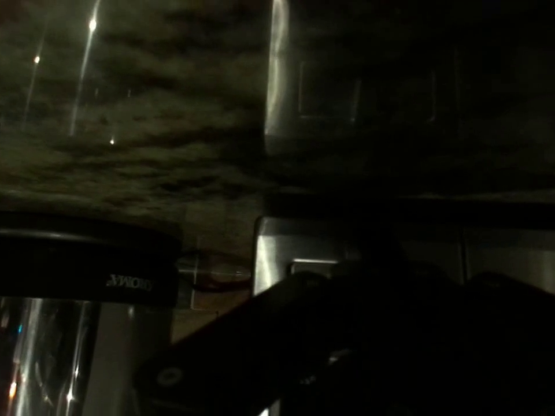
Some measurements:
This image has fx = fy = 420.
what is distance of the spot at pixel (107, 351) to the camera
Round it. around 11 inches
Given the spot at pixel (242, 97) and the spot at pixel (210, 277), return the one farther from the camera. the spot at pixel (210, 277)
How far from the camera would you say the spot at pixel (132, 338) is? Round it. around 12 inches
How far is the spot at pixel (298, 28) from the spot at pixel (62, 55)? Round it. around 2 inches
What's the range from the camera to the spot at pixel (191, 58)? Round it. around 4 inches
Estimate the camera's range to the spot at pixel (298, 28). Round it. around 3 inches
I want to know how far the spot at pixel (62, 55) is from the camera. Round it. around 4 inches
